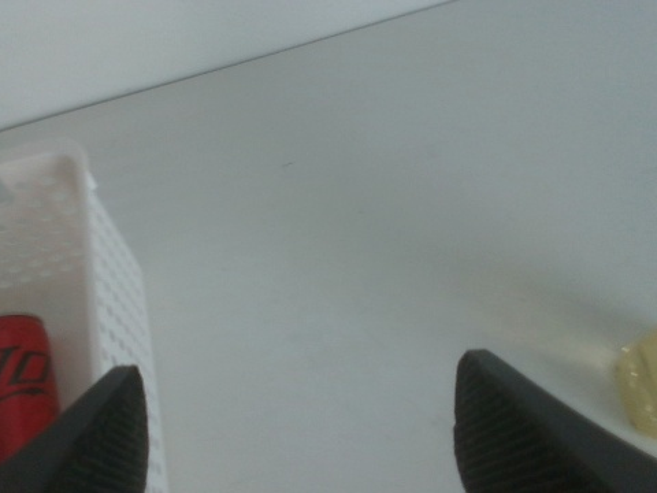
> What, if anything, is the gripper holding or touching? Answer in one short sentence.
The gripper isn't holding anything.
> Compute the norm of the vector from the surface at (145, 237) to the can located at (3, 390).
0.156 m
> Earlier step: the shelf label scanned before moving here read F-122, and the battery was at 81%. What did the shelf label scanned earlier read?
It read F-122
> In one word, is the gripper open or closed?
Open
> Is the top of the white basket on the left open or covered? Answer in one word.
Open
